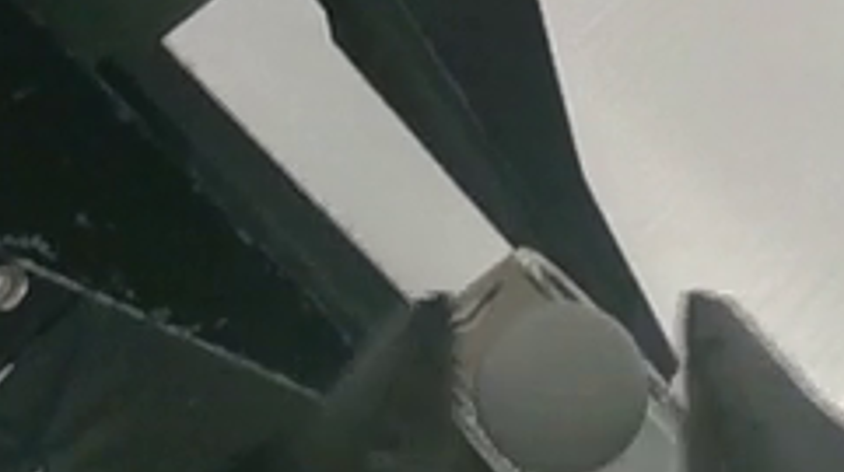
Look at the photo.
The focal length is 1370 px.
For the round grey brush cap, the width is 1.9 cm.
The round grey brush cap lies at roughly 15.5 cm from the camera.
